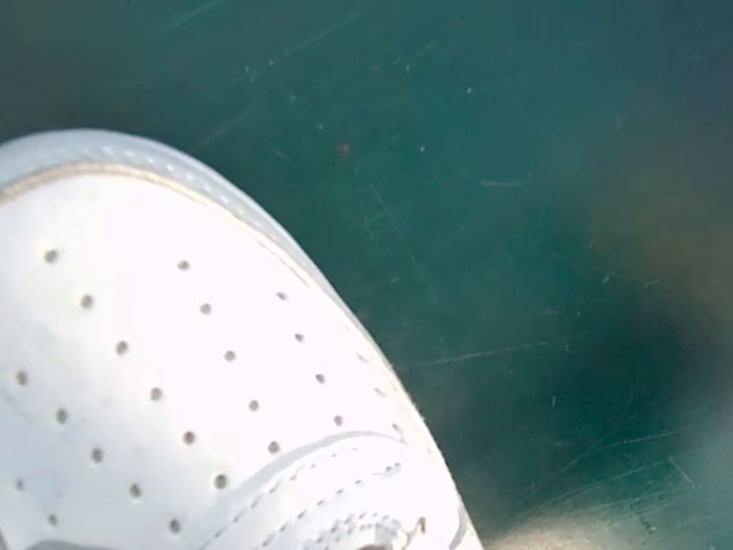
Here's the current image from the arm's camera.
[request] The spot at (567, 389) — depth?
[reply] 7.7 inches
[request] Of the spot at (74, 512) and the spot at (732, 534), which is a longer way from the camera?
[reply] the spot at (732, 534)
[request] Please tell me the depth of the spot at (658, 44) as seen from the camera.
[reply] 8.2 inches
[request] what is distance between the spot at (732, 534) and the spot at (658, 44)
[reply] 6.1 inches
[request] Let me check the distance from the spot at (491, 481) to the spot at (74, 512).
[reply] 4.2 inches
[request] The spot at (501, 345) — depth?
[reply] 7.5 inches
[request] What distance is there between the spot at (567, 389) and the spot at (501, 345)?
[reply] 1.0 inches
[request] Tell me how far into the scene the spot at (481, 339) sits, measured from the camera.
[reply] 7.4 inches
